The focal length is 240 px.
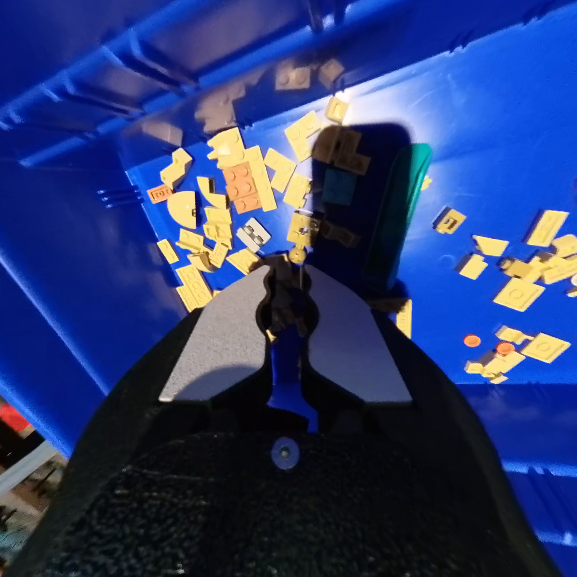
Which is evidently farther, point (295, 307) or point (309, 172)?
point (295, 307)

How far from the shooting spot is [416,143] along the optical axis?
0.112m

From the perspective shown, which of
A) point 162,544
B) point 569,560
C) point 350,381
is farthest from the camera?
point 569,560

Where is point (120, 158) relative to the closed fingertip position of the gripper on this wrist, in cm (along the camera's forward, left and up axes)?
(-1.4, 8.9, 5.8)

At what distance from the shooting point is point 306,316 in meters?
0.107

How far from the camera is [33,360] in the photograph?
10.4cm

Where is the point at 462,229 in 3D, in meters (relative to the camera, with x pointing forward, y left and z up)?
(0.124, -0.089, 0.030)

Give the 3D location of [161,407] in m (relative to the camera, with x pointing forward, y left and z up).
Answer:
(0.061, 0.032, -0.030)

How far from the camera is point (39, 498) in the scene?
3.340 feet

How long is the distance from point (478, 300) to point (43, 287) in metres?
0.220

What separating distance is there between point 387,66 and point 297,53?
0.046 meters

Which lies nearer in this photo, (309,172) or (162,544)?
(162,544)

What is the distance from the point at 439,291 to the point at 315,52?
0.418ft

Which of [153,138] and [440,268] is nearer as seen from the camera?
[153,138]

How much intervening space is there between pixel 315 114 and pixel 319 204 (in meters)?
0.041

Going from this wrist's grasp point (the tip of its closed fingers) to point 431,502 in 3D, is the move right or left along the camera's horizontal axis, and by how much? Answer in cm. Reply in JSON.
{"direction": "right", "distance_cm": 2.6}

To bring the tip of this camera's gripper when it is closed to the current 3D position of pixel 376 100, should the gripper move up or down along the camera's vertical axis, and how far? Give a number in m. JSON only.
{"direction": "up", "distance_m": 0.073}

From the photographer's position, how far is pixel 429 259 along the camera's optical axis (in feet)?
0.439

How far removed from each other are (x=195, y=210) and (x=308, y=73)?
9.1cm

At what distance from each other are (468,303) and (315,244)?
9.5 centimetres

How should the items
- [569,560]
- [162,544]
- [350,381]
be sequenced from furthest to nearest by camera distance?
[569,560] > [350,381] > [162,544]

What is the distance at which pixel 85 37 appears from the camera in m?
0.052

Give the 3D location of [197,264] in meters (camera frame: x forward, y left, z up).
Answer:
(0.158, 0.059, 0.015)

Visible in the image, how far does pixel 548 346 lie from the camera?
0.140 metres

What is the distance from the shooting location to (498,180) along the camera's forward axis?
11.2 centimetres

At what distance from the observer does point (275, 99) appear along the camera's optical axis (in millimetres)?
102

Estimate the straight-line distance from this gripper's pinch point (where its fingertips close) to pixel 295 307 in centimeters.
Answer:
3.4
